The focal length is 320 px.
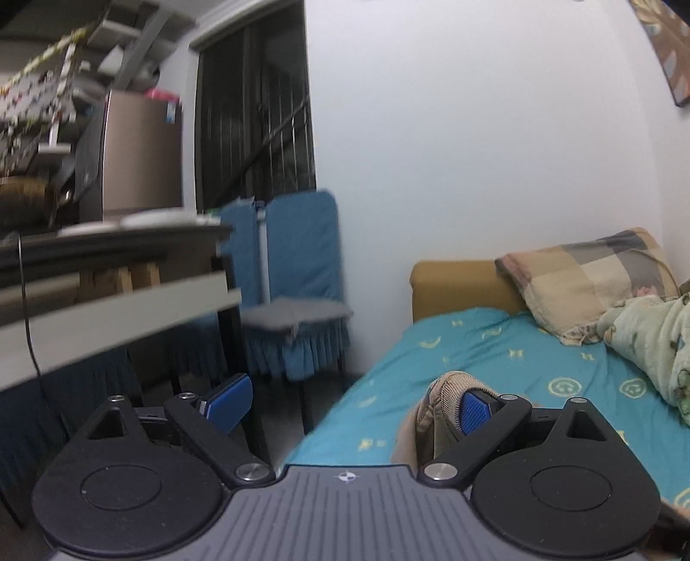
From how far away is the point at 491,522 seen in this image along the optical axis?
0.042 meters

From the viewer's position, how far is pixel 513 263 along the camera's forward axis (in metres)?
0.947

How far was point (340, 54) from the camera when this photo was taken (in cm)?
121.6

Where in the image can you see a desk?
(121, 281)

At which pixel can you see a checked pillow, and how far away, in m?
(591,276), 0.787 m

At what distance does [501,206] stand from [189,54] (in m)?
2.238

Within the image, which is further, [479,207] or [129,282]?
[479,207]

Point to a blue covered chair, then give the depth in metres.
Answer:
(298, 276), 1.444 metres

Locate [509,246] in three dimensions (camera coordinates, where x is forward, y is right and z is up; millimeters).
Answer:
(1105, 619, 209)

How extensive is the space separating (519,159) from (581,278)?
1.733 feet

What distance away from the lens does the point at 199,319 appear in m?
1.277

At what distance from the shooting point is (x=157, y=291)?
0.559 metres

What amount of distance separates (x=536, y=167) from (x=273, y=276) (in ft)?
4.111

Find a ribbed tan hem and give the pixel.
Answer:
[444,384]

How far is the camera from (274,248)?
1.478 meters

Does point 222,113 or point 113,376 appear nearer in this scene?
point 113,376

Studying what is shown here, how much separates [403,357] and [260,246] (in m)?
1.055

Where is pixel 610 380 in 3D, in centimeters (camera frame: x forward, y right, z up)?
(50.3, 57.0, -17.3)

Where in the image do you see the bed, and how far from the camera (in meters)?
[496, 345], 0.760 meters

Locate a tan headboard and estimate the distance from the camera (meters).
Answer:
(453, 289), 1.095 meters

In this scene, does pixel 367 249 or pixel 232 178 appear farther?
pixel 232 178

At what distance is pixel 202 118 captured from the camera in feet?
5.724

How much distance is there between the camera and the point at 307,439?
52.8 cm
